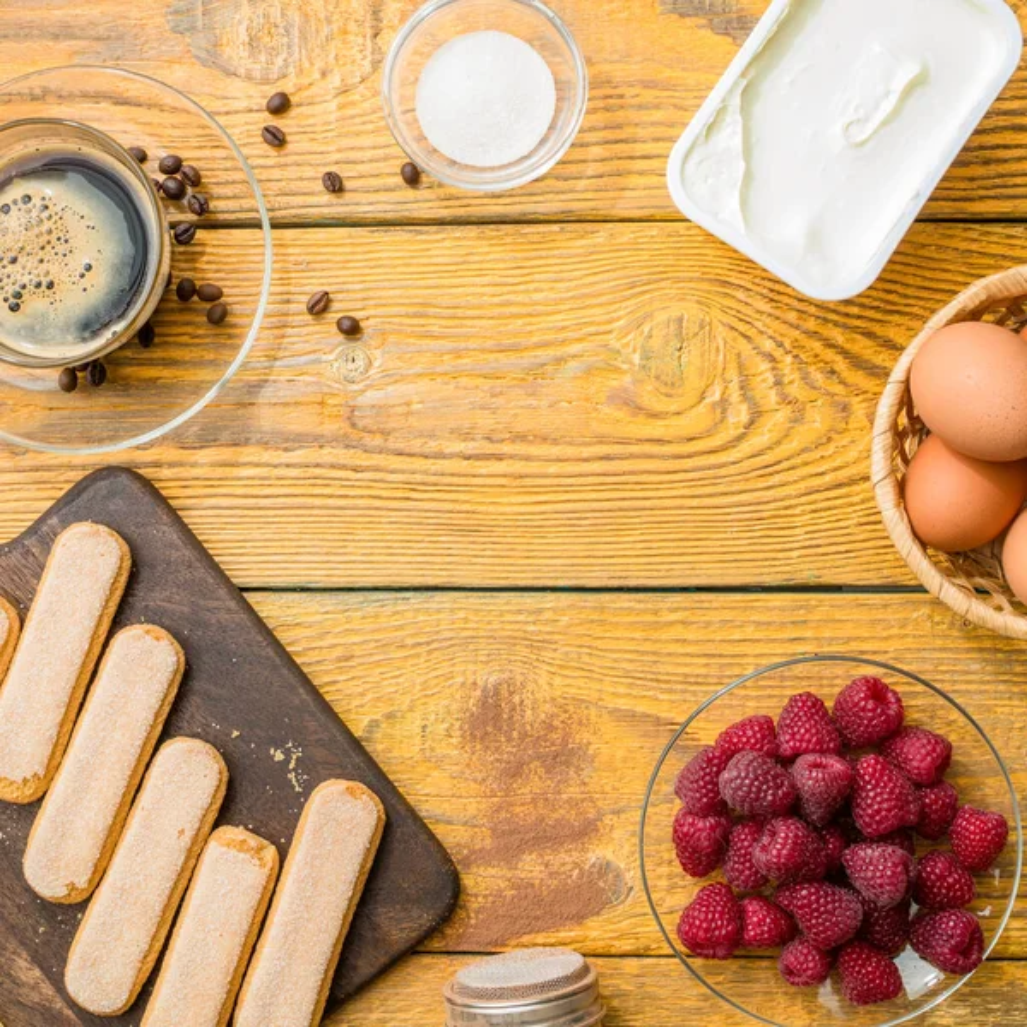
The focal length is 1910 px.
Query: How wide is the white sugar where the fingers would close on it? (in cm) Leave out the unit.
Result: 5.5
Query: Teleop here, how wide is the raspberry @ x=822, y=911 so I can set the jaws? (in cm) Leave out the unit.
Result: 2.2
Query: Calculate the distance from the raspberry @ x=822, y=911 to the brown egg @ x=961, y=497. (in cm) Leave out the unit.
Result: 16.1
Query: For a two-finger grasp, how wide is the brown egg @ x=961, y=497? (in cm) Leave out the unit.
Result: 4.5
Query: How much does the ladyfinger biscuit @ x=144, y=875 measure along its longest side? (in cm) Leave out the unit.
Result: 11.6
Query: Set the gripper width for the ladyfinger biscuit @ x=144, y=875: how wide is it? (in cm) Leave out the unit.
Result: 3.1
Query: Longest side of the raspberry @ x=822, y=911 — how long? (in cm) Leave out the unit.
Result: 3.3
